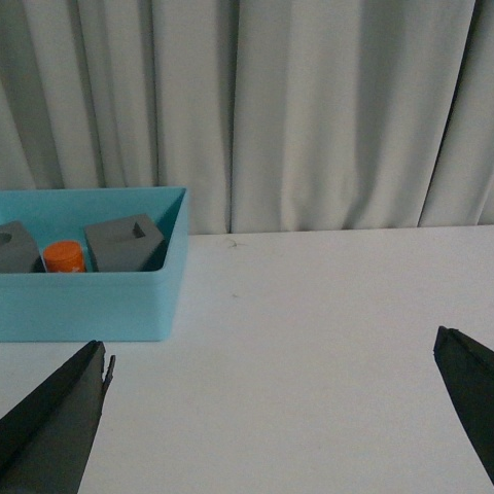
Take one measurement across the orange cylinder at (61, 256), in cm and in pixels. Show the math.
True size ≈ 4.6 cm
Edges: (43, 256), (82, 256)
Apparent size = 82 - 43 = 39 px
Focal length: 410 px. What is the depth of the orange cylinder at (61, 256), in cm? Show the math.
Distance = focal length · true size / apparent size = 410 · 4.6 / 39 = 48.4 cm
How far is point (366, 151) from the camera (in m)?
0.642
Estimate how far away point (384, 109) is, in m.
0.592
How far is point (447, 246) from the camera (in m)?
0.654
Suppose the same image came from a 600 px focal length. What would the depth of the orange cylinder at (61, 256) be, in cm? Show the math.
Distance = focal length · true size / apparent size = 600 · 4.6 / 39 = 70.8 cm
